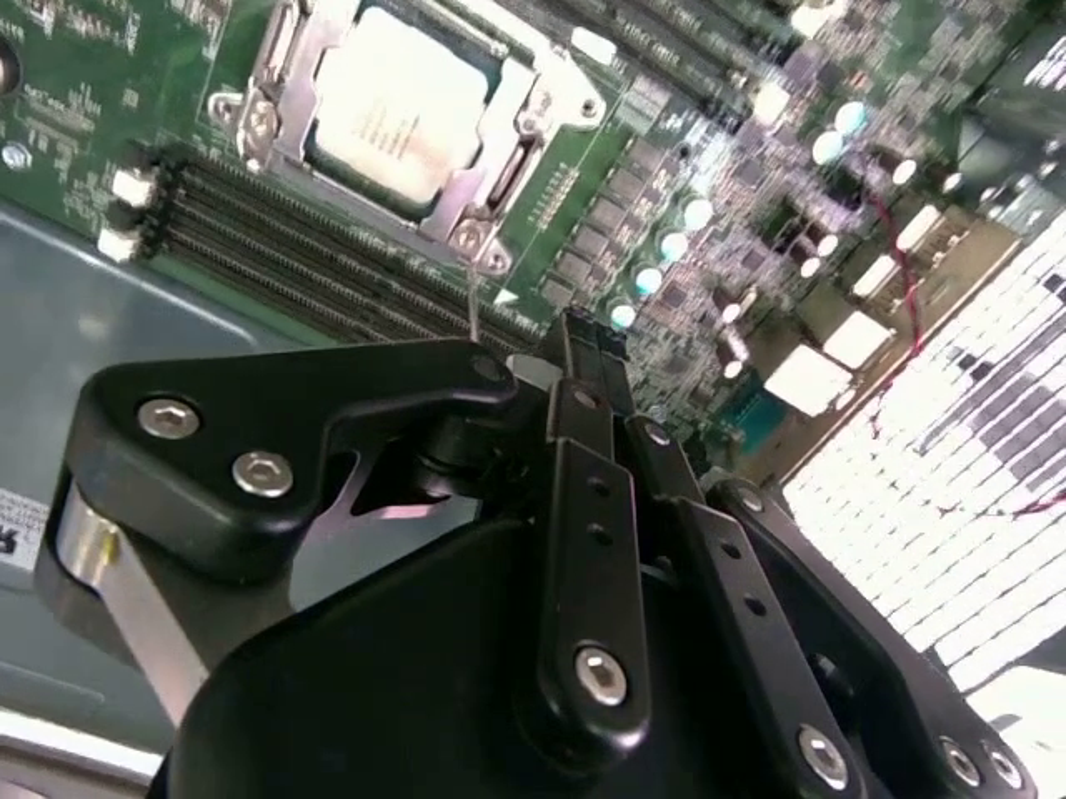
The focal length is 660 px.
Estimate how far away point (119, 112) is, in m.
0.198
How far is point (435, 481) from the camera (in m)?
0.108
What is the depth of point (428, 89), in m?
0.186
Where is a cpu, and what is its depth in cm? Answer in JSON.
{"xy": [402, 109], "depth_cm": 18.8}
